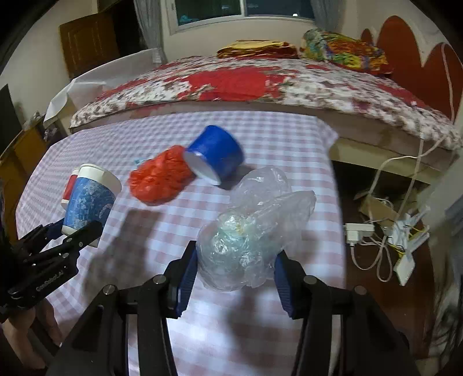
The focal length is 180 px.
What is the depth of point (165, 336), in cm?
4.2
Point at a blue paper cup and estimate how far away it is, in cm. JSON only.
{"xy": [214, 154], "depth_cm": 22.1}
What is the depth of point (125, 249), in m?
0.213
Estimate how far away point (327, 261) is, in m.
0.171
